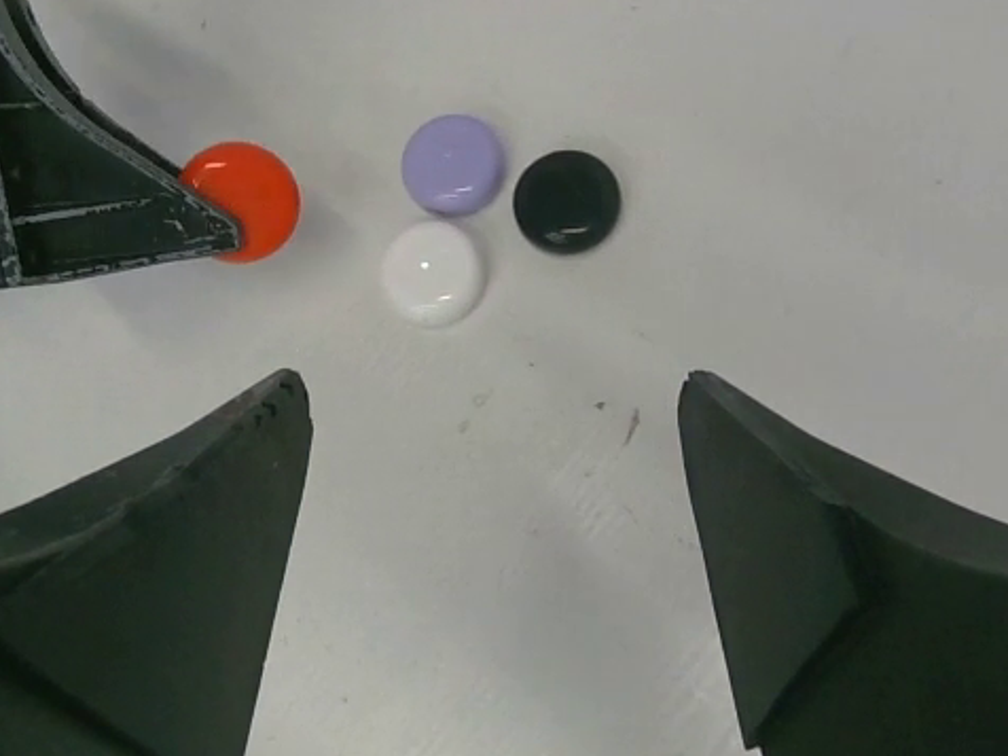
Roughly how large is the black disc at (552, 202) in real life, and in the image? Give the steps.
True span ~ 4.7 cm
Edge pixels: (515, 202), (619, 202)
Span in pixels = 619 - 515 = 104 px
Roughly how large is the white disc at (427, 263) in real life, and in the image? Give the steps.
True span ~ 4.7 cm
Edge pixels: (411, 230), (456, 321)
Span in pixels = sqrt((456 - 411)**2 + (321 - 230)**2) = 102 px
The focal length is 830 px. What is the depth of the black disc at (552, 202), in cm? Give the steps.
Distance from the camera = focal length * true span / span in pixels = 830 * 4.7 / 104 = 37.5 cm
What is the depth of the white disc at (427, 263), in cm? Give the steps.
Distance from the camera = focal length * true span / span in pixels = 830 * 4.7 / 102 = 38.2 cm
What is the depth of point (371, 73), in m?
0.428
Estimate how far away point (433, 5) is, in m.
0.434
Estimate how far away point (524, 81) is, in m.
0.411
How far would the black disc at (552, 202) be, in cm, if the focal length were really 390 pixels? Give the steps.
Distance from the camera = focal length * true span / span in pixels = 390 * 4.7 / 104 = 17.6 cm
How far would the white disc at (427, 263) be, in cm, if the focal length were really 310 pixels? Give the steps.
Distance from the camera = focal length * true span / span in pixels = 310 * 4.7 / 102 = 14.3 cm
